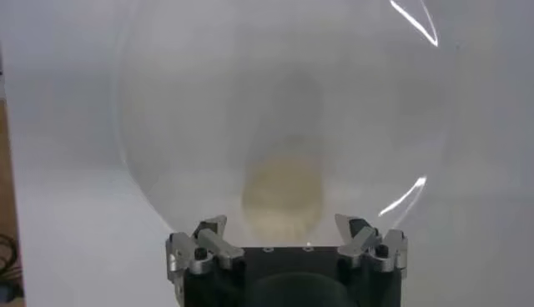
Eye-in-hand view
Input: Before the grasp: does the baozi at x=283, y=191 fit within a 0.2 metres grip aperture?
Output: Yes.
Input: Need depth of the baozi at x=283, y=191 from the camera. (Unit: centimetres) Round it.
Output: 28 centimetres.
